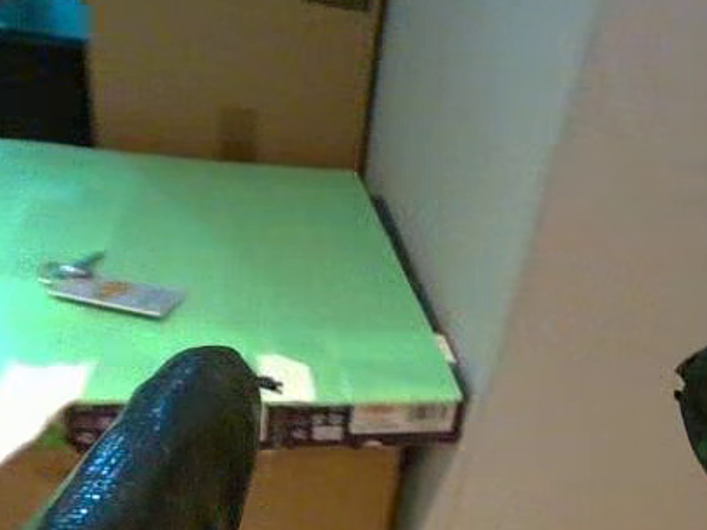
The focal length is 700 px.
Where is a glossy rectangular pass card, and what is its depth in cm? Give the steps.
Position in the image: (127, 296)
Endpoints: (51, 283), (174, 305)
Apparent size = √((174 - 51)² + (305 - 283)²) = 125 px
True size ≈ 8.9 cm
Distance = focal length × true size / apparent size = 700 × 8.9 / 125 = 49.8 cm
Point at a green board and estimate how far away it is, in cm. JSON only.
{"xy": [266, 277], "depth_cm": 57.9}
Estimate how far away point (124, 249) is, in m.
0.567
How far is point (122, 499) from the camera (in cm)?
6.4
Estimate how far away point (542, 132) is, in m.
0.395
